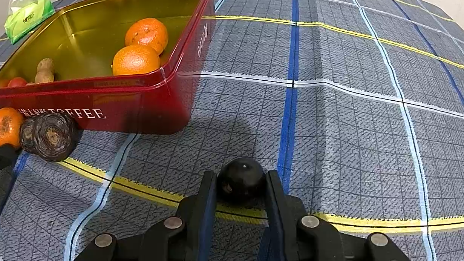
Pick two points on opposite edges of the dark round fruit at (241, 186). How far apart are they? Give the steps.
Physical size ≈ 2.4 cm
Opposite edges: (241, 157), (241, 204)
Apparent size = 204 - 157 = 47 px
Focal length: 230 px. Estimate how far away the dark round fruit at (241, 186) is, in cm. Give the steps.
Depth = focal length · physical size / apparent size = 230 · 2.4 / 47 = 11.7 cm
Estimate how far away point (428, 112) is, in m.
0.160
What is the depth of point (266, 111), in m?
0.164
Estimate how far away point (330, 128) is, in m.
0.151
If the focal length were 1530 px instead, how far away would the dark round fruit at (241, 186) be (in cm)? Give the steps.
Depth = focal length · physical size / apparent size = 1530 · 2.4 / 47 = 78.1 cm
